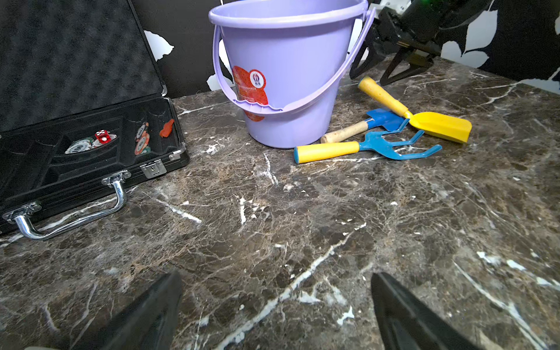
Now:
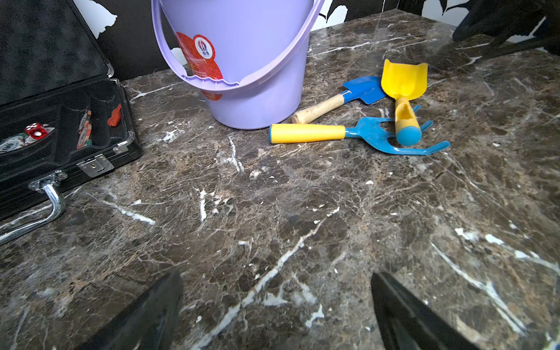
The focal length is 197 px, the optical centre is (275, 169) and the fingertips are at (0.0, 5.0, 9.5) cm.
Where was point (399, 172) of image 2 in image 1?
[422, 196]
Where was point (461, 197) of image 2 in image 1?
[482, 223]
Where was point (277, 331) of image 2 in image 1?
[312, 325]
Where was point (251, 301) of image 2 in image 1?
[287, 296]
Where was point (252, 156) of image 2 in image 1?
[285, 172]
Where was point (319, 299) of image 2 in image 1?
[349, 301]
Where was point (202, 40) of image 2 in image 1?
[256, 74]
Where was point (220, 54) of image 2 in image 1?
[270, 85]
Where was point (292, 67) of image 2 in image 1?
[325, 98]
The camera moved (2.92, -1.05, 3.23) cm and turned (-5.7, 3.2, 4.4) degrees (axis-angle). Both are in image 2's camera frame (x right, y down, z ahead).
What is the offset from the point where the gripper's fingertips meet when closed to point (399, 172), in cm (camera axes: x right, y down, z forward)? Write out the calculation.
Match in image 1: (422, 196)
Lens distortion: small
With the camera's turn undone = (422, 196) rotated by (5.7, -3.2, -4.4) degrees = (406, 165)
Shift in x = 406 - 399 = 7 px, too small to triangulate
Depth by eye ~ 23.5 cm
Right of the camera = (x - centre x) * depth / focal length = (399 - 275) * 23.5 / 197 = 14.8 cm
Down from the camera = (y - centre y) * depth / focal length = (172 - 169) * 23.5 / 197 = 0.4 cm
Offset = (right, down, depth) - fingertips = (14.8, 0.4, 23.5) - (0.0, 5.0, 9.5) = (14.8, -4.6, 14.0) cm
Between the fingers? no
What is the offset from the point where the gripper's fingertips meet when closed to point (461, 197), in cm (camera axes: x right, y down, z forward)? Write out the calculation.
Match in image 1: (482, 223)
Lens distortion: small, but non-square pixels can throw off triangulation
Depth by eye ~ 20.9 cm
Right of the camera ~ 19.9 cm
Down from the camera ~ 2.8 cm
Offset = (right, down, depth) - fingertips = (19.9, 2.8, 20.9) - (0.0, 5.0, 9.5) = (19.9, -2.2, 11.4) cm
Between the fingers? no
